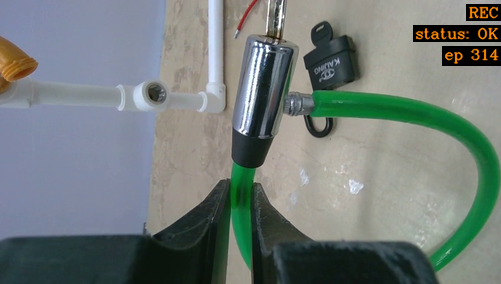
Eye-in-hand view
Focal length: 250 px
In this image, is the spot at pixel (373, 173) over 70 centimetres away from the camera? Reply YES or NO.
NO
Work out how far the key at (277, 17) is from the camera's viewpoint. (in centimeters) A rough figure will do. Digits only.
9
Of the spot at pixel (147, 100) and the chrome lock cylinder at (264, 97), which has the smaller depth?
chrome lock cylinder at (264, 97)
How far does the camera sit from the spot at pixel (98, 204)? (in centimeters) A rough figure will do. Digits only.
64
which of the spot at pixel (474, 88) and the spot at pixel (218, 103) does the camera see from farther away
spot at pixel (218, 103)
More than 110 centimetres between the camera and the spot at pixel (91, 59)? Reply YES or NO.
NO
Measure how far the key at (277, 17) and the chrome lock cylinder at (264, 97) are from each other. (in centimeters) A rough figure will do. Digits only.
3
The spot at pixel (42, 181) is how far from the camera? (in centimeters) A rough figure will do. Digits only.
55
